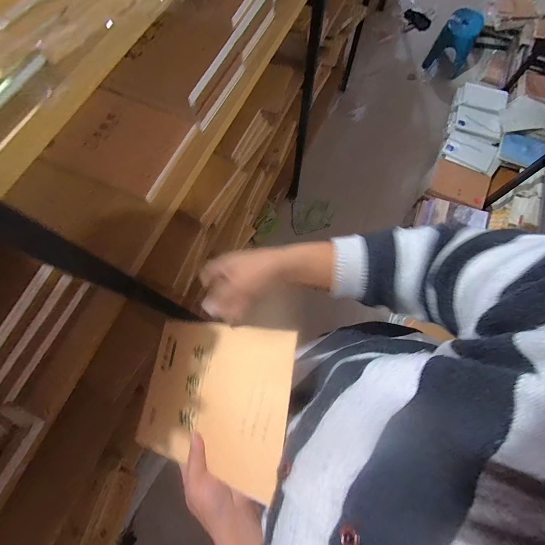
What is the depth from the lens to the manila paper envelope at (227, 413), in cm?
37.6
